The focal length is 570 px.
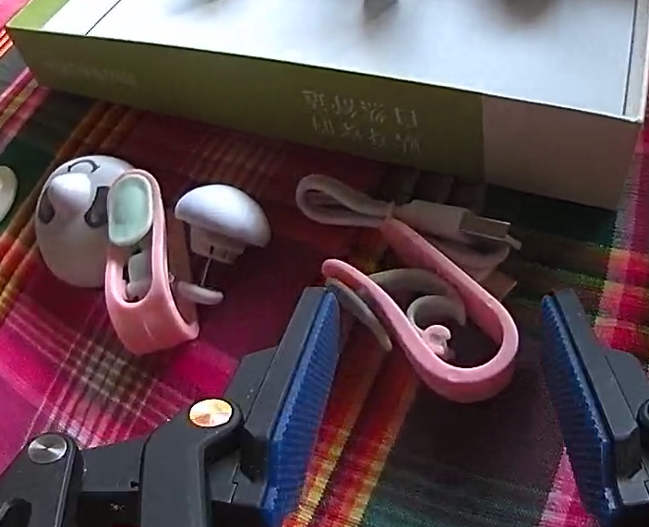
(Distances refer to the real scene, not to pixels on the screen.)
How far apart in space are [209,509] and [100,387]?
94mm

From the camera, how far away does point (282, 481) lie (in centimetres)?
8.1

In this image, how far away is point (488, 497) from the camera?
0.373 ft

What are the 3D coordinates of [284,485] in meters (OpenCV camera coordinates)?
(-0.007, 0.033, 0.081)

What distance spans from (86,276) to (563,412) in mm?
134

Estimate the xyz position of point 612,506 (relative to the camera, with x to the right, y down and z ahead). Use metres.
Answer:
(0.036, 0.034, 0.064)

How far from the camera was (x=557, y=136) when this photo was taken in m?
0.121

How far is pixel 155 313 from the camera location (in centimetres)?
13.6

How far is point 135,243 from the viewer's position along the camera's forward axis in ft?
0.473

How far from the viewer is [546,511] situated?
108 millimetres

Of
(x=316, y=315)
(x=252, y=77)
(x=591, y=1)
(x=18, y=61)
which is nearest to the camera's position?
(x=316, y=315)

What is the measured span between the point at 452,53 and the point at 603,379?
0.438 ft

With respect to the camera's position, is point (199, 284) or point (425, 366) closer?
point (425, 366)

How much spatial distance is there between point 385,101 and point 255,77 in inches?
1.57

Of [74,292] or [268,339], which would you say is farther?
[74,292]

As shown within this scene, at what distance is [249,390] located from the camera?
0.093 metres

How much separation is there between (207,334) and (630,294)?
110 millimetres

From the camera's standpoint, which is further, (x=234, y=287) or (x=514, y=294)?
(x=234, y=287)

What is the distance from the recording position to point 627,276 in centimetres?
12.8

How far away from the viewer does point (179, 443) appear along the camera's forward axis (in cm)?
8.1

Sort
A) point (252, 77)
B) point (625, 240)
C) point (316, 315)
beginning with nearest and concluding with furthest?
1. point (316, 315)
2. point (625, 240)
3. point (252, 77)

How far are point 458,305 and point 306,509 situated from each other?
0.059 meters

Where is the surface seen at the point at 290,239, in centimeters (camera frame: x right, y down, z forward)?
(-1.0, -0.7, 15.9)
